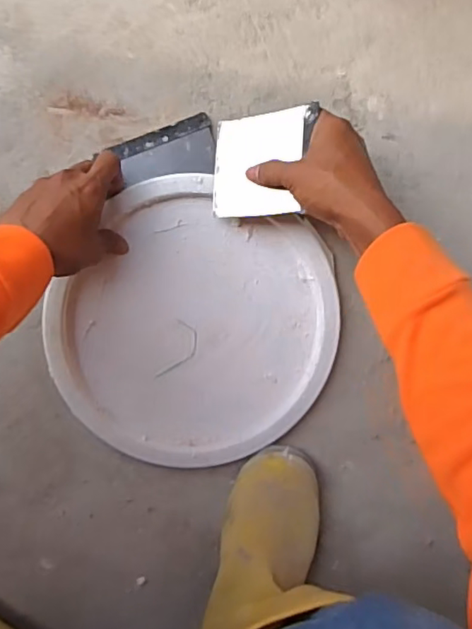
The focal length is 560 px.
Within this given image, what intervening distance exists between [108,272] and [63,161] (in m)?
0.119

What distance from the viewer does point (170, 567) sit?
2.045 feet

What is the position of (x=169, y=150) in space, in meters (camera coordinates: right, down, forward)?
(-0.068, -0.166, 0.559)

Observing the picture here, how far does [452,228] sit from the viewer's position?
0.630 meters

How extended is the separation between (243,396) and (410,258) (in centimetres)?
24.9

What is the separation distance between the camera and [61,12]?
0.528m

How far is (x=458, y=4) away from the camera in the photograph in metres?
0.595

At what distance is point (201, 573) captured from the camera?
0.628 meters

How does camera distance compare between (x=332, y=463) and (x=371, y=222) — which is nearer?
(x=371, y=222)

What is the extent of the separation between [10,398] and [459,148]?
1.783 ft

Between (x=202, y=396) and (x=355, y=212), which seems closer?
(x=355, y=212)

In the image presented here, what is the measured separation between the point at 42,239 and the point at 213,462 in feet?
0.983

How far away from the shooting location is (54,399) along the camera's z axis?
0.574m

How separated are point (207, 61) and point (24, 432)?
16.67 inches

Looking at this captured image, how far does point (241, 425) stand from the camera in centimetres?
60.2

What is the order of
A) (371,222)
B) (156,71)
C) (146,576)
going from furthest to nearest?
(146,576) > (156,71) > (371,222)

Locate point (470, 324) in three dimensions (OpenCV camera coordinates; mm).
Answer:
(167, 6, 415)

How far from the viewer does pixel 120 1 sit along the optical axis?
53.5 centimetres

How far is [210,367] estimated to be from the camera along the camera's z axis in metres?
0.596

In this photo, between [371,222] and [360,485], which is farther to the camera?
[360,485]

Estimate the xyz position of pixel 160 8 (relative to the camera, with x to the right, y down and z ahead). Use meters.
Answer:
(-0.076, -0.302, 0.542)

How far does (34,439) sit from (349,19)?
543 millimetres

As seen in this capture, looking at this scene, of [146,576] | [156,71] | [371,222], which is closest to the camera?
[371,222]
